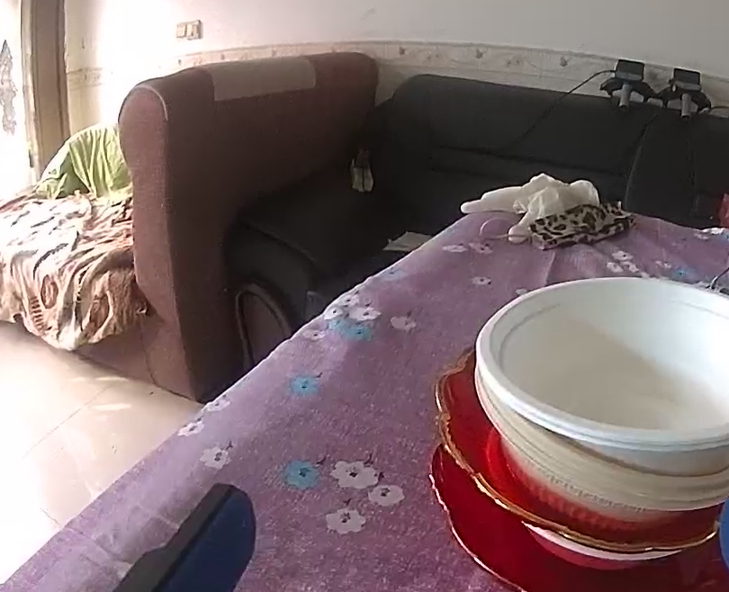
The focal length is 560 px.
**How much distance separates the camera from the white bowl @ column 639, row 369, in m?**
Roughly 0.274 m

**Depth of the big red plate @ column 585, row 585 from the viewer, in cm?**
Roughly 19.8 cm

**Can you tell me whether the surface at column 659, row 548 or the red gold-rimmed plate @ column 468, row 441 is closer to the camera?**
The surface at column 659, row 548

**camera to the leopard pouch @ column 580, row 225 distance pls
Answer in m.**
Roughly 0.658 m

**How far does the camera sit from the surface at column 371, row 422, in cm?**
Roughly 35.9 cm

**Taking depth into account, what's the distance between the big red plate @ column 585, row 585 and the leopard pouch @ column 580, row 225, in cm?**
Roughly 54.0 cm

